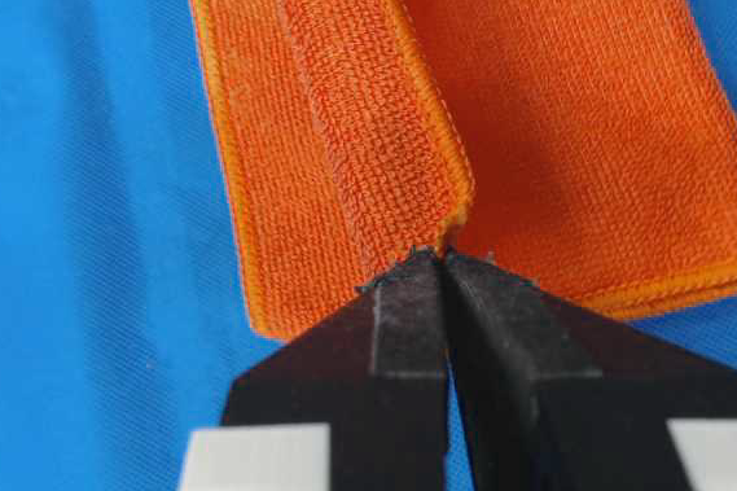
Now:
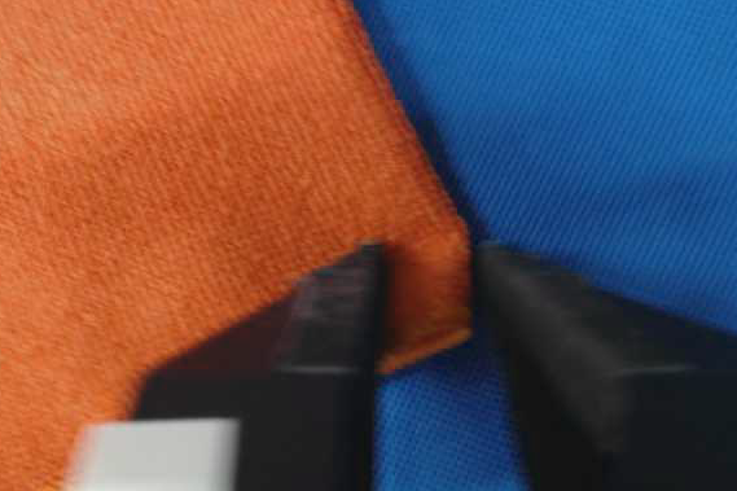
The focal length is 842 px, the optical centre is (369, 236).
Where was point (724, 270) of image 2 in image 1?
out of view
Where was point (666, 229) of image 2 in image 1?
out of view
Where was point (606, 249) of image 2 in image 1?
out of view
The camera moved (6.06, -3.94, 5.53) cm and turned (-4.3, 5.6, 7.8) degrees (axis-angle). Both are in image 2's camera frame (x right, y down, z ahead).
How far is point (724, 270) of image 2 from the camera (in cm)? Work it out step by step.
In image 1: out of view, so can't triangulate
Depth by eye ≈ 17.2 cm
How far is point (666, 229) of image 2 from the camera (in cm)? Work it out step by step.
In image 1: out of view, so can't triangulate
Depth by eye ≈ 17.3 cm
